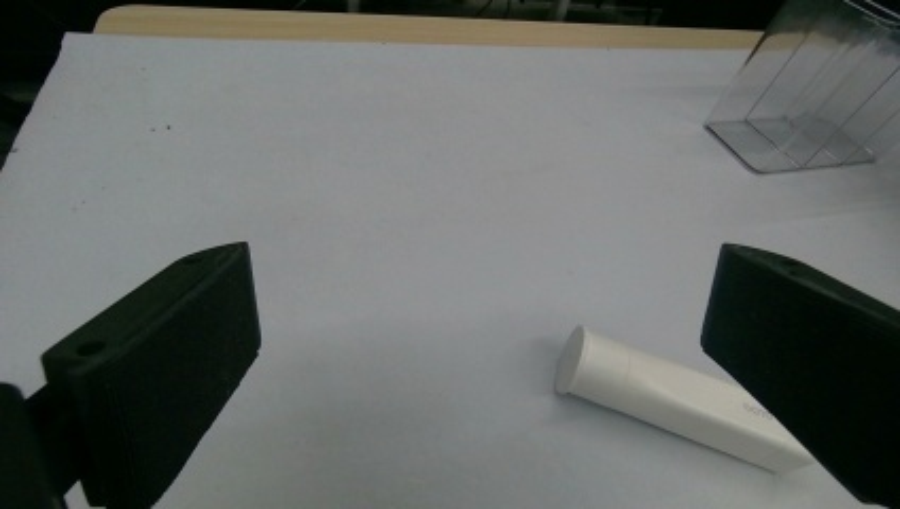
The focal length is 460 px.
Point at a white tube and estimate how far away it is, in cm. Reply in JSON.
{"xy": [639, 384], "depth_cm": 16.6}
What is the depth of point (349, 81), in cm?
30.5
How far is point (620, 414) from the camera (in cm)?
18.0
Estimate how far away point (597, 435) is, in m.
0.173
